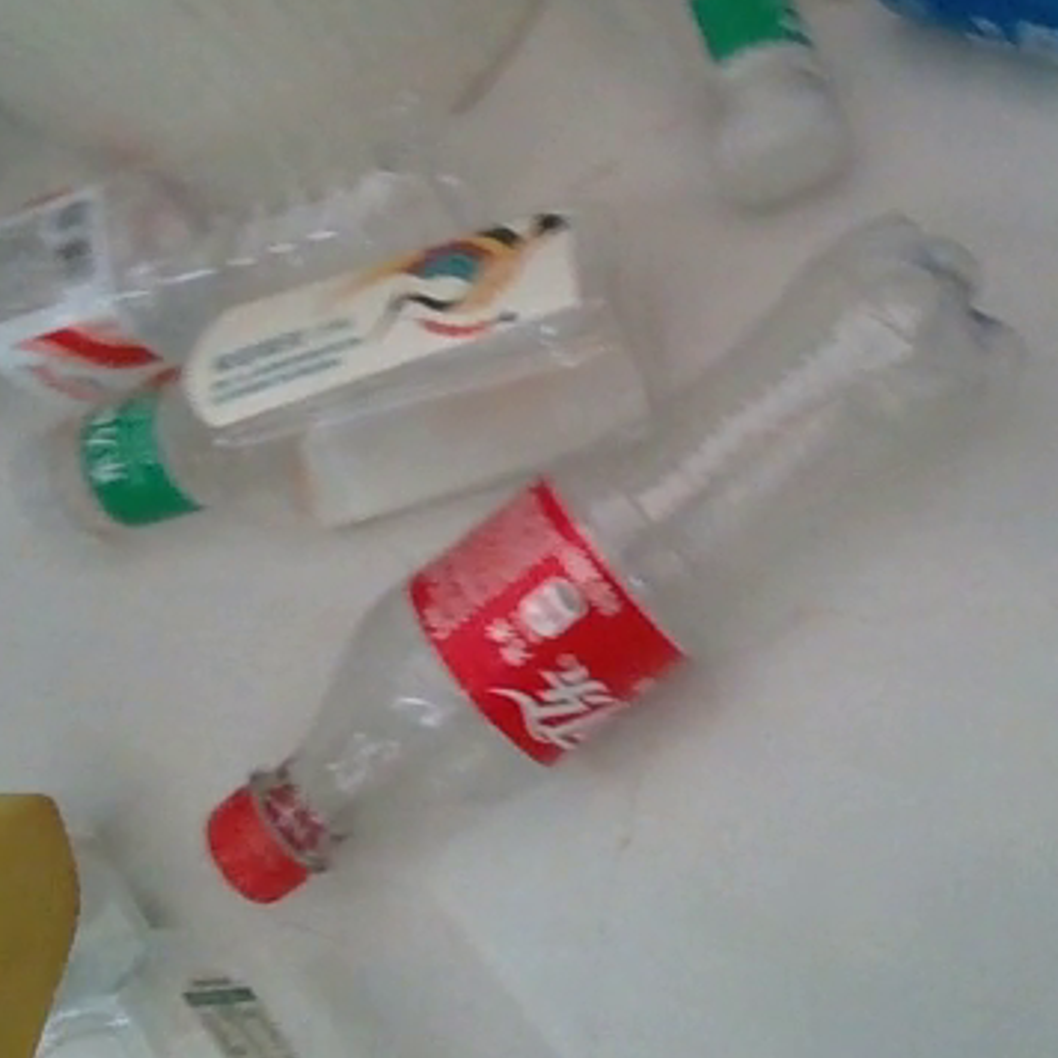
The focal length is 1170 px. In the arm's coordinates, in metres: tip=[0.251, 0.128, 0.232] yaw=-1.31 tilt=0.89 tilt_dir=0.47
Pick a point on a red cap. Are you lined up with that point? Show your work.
Red cap: pixel (245, 848)
Going straight down, the gripper lands at: (861, 905)
Offset right in the picture ≈ -0.149 m
Offset up in the picture ≈ 0.011 m
Picture right, in the arm's axes = (cos(yaw), sin(yaw)) = (cos(-1.31), sin(-1.31)) = (0.258, -0.966)
Picture up, in the arm's axes = (-sin(yaw), cos(yaw)) = (0.966, 0.258)
Move = offset right * picture right + offset up * picture up = -0.149 * (0.258, -0.966) + 0.011 * (0.966, 0.258) = (-0.028, 0.147) m
New position = tip + move = (0.251, 0.128) + (-0.028, 0.147) = (0.223, 0.275) m
Distance to move = sqrt((-0.028)^2 + 0.147^2) = 0.150 m
Lined up (within 0.02 m)? 0.150 >= 0.02, so no
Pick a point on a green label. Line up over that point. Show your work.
Green label: pixel (120, 456)
Going straight down, the gripper lands at: (861, 905)
Offset right in the picture ≈ -0.207 m
Offset up in the picture ≈ 0.121 m
Picture right, in the arm's axes = (cos(yaw), sin(yaw)) = (cos(-1.31), sin(-1.31)) = (0.258, -0.966)
Picture up, in the arm's axes = (-sin(yaw), cos(yaw)) = (0.966, 0.258)
Move = offset right * picture right + offset up * picture up = -0.207 * (0.258, -0.966) + 0.121 * (0.966, 0.258) = (0.063, 0.231) m
New position = tip + move = (0.251, 0.128) + (0.063, 0.231) = (0.314, 0.359) m
Distance to move = sqrt(0.063^2 + 0.231^2) = 0.239 m
Lined up already (within 0.02 m)? 0.239 >= 0.02, so no
